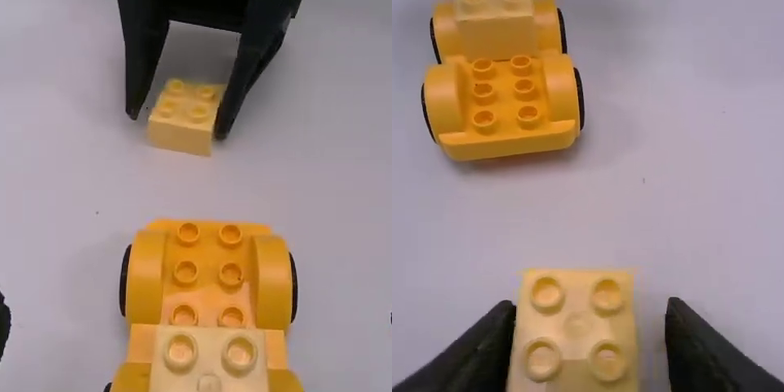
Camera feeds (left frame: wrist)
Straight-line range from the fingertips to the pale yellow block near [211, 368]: 2.7 centimeters.
